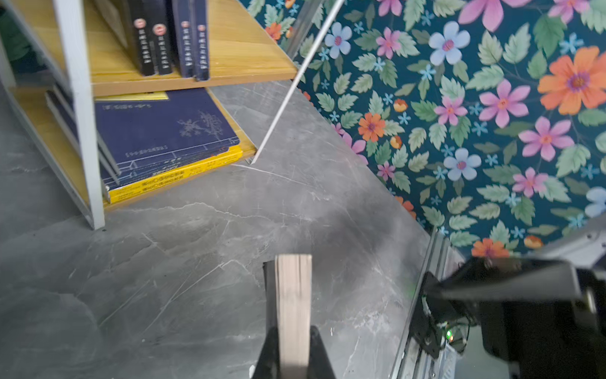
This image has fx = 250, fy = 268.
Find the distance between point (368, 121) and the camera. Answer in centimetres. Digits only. 82.6
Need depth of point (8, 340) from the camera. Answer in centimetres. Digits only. 22.0
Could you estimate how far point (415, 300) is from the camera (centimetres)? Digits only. 56.5
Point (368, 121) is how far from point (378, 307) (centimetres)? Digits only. 54.4
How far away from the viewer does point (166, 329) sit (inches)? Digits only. 11.5
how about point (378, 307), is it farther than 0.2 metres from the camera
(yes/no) yes
